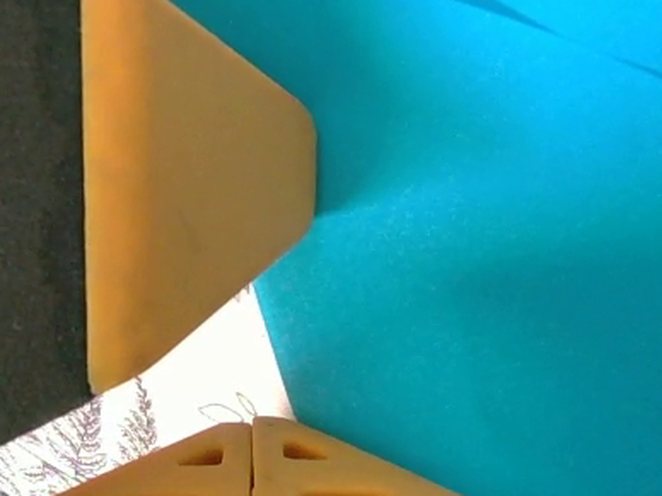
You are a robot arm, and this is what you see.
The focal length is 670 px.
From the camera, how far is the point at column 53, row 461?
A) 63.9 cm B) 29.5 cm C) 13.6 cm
C) 13.6 cm

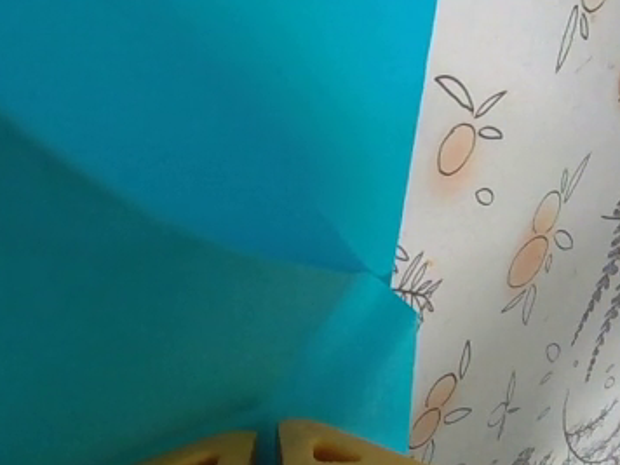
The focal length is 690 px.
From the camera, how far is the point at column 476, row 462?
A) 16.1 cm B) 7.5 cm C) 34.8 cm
A) 16.1 cm

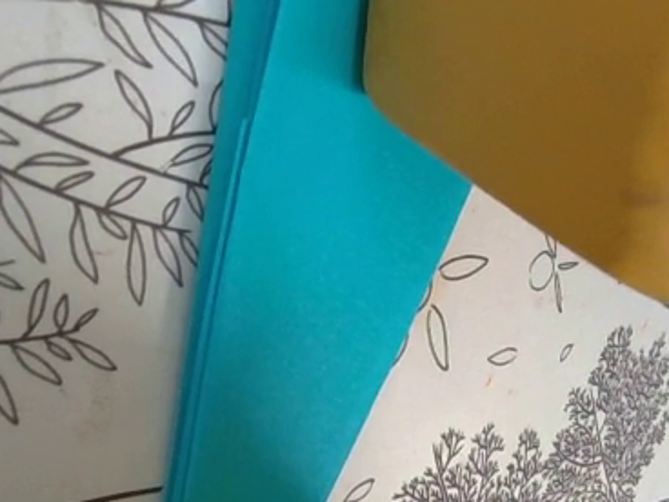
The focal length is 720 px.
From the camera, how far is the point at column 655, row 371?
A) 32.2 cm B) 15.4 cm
B) 15.4 cm

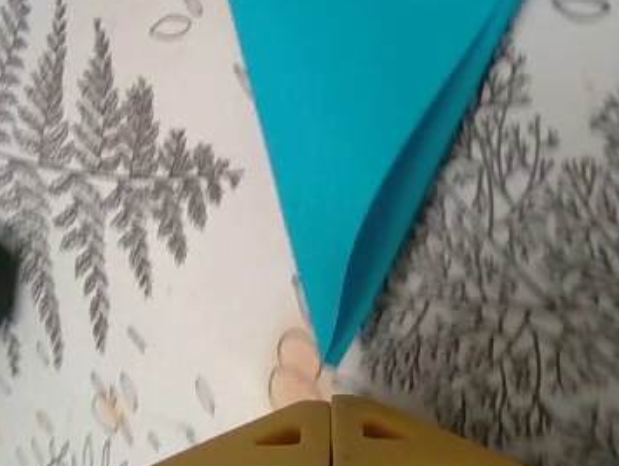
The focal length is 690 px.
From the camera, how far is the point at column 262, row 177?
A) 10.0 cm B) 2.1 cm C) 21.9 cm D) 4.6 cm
A) 10.0 cm

